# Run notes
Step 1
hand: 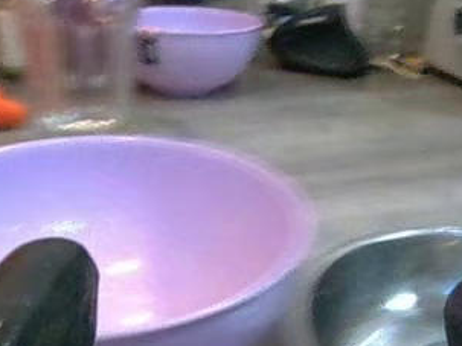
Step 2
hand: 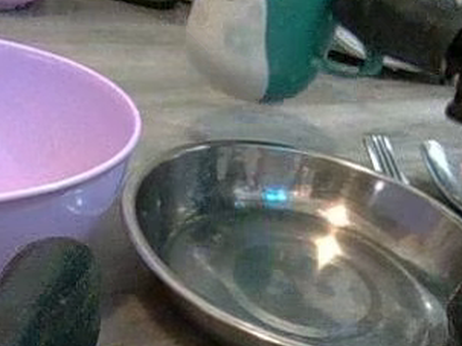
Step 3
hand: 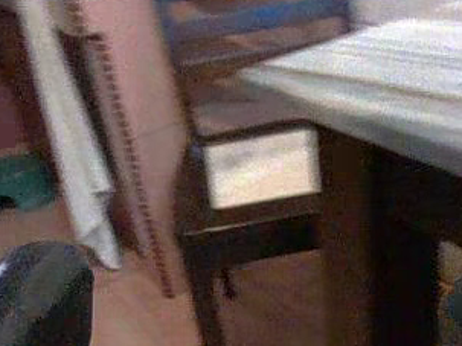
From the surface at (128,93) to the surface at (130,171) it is 0.161 m.
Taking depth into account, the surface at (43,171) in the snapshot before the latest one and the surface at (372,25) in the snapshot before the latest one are 0.161 m apart.
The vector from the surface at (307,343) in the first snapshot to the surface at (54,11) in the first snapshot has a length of 0.246 m.
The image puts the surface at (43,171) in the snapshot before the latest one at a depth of 0.250 m.
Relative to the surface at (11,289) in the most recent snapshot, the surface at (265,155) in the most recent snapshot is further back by 0.947 m.
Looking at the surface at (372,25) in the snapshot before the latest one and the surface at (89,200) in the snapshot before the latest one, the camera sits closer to the surface at (89,200) in the snapshot before the latest one.
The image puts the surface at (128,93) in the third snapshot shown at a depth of 1.170 m.
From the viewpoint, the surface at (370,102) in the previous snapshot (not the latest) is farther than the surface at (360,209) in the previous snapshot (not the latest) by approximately 0.235 m.
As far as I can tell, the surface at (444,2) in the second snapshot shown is 0.276 m from the camera.
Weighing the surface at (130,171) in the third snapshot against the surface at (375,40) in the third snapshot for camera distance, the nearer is the surface at (375,40) in the third snapshot.
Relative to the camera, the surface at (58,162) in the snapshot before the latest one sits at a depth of 0.249 m.
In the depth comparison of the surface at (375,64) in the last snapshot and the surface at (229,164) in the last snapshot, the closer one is the surface at (375,64) in the last snapshot.
